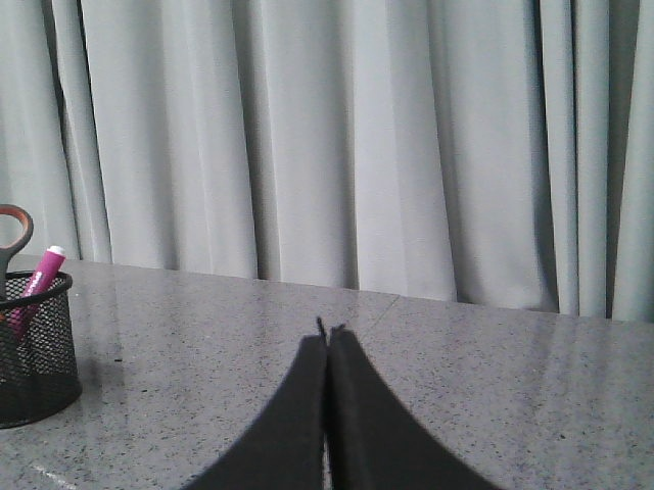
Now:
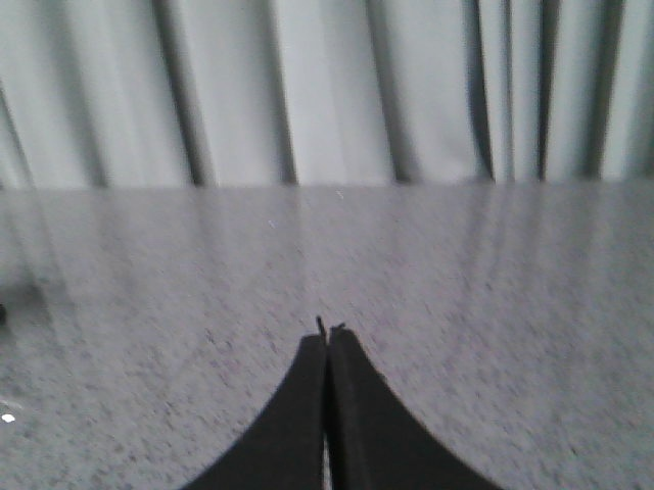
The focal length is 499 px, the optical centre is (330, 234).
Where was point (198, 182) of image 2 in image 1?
[264, 278]
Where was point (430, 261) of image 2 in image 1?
[495, 392]
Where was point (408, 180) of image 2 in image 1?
[468, 298]
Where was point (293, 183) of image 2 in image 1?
[355, 289]
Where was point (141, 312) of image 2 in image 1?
[204, 406]
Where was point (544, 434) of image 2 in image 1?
out of view
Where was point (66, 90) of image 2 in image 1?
[159, 179]
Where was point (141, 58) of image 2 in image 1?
[231, 160]
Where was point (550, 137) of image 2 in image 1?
[619, 274]
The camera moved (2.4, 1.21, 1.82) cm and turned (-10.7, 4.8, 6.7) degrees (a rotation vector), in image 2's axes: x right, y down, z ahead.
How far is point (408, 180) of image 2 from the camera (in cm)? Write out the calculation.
In image 1: (468, 298)
Lens distortion: small
Without the rotation = (468, 298) rotated by (10.7, -4.8, -6.7) degrees = (424, 191)
Disparity in x = 424 - 408 = 16 px
Pixels from centre = 424 - 330 = 94 px
Depth = (focal length × move right - pixels from centre × move ahead) / disparity = (499 × 2.4 - 94 × 1.82) / 16 = (1197.6 - 171.08) / 16 = 1026.52 / 16 = 64.2 cm
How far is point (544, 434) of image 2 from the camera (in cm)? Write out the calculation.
In image 1: out of view, so can't triangulate
Depth ≈ 23.5 cm
